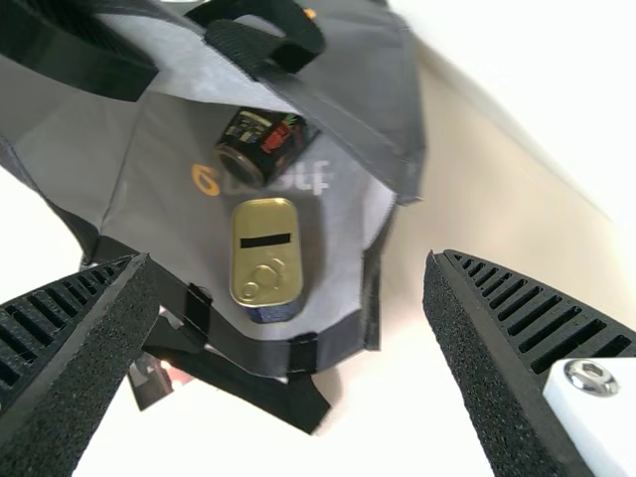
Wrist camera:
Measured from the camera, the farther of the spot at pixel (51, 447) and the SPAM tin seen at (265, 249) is the SPAM tin seen at (265, 249).
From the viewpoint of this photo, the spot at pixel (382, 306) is 13.4 inches away.
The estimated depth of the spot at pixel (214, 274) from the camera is 12.2 inches.
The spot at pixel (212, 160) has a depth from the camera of 16.2 inches.
